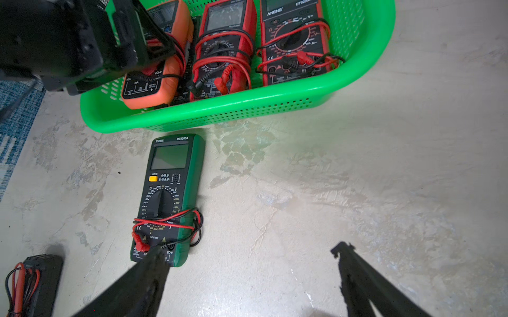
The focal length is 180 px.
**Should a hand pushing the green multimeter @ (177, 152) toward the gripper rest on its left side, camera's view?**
yes

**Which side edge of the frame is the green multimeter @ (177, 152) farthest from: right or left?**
right

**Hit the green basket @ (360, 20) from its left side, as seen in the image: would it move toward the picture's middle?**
no

